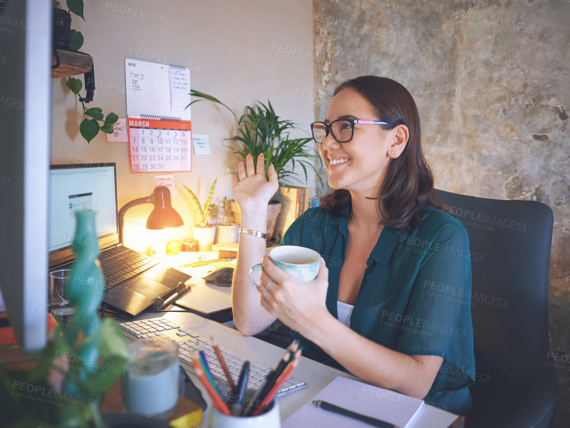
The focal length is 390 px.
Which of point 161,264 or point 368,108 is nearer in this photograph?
point 368,108

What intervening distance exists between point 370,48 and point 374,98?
151 cm

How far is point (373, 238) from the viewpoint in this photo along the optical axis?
1.29 m

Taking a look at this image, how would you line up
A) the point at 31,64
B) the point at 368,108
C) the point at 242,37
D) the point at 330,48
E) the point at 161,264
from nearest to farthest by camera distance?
1. the point at 31,64
2. the point at 368,108
3. the point at 161,264
4. the point at 242,37
5. the point at 330,48

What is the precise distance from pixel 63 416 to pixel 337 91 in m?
1.19

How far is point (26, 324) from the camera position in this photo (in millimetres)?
386

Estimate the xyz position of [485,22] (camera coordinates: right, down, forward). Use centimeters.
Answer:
(101, -97, 200)

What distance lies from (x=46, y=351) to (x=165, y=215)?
1377 millimetres

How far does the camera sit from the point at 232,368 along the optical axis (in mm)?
829

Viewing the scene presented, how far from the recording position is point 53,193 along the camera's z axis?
1.26 m

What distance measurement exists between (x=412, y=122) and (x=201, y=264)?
3.49ft

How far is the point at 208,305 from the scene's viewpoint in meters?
1.27

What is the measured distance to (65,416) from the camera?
13.2 inches

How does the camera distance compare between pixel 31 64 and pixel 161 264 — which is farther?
pixel 161 264

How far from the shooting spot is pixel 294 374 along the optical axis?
2.79 feet

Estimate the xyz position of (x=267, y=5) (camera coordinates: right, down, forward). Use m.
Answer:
(-0.10, -1.26, 2.36)

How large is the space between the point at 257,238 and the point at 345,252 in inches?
12.0

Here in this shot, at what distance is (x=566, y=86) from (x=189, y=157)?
5.88ft

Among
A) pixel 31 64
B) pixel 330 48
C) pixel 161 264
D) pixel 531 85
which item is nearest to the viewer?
pixel 31 64

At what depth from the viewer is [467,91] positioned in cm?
209

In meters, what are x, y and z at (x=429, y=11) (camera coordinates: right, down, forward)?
(0.81, -1.13, 2.21)

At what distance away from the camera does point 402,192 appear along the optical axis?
1.25 metres

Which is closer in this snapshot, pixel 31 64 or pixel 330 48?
pixel 31 64
